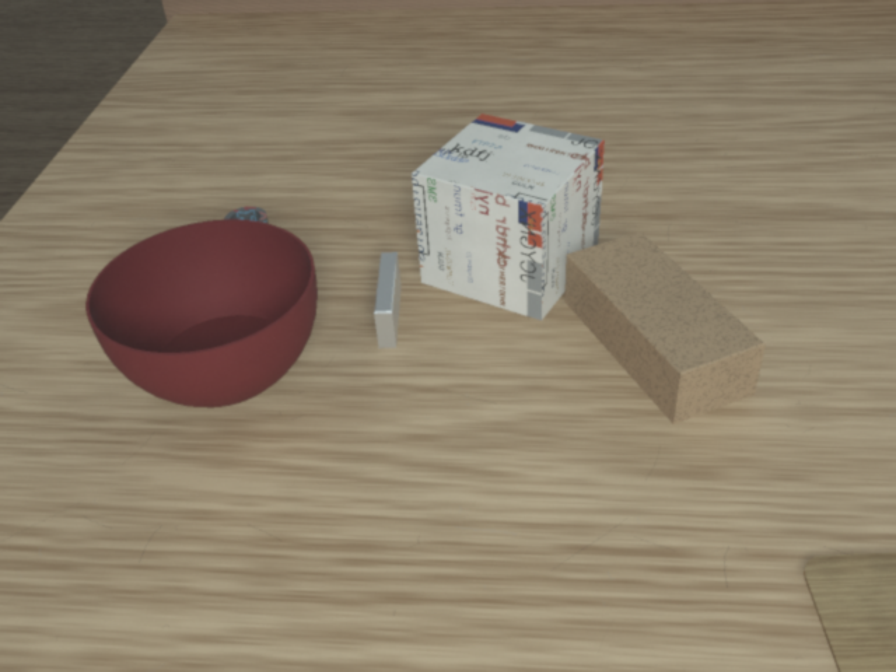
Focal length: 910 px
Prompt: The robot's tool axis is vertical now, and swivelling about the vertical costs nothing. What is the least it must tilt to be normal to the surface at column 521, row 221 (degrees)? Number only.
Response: 90

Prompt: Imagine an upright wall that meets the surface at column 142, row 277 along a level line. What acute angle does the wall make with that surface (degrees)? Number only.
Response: 10

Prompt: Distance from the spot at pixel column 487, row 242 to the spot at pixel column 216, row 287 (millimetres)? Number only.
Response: 193

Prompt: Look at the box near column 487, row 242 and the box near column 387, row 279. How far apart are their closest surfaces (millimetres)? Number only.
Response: 15

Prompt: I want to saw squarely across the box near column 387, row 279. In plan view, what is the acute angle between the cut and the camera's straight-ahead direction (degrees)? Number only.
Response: 90

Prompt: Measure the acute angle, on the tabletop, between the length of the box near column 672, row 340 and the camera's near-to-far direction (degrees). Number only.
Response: 20

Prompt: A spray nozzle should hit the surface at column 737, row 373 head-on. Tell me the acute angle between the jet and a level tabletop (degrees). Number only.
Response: 0

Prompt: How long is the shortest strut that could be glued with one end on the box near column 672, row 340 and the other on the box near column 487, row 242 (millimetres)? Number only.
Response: 5

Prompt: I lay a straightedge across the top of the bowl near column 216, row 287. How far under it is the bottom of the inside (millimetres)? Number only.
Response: 64

